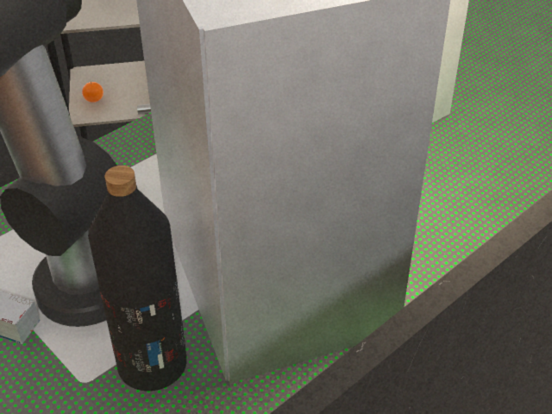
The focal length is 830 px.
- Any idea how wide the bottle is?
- 84 millimetres wide.
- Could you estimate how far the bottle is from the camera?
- The depth is 890 millimetres.
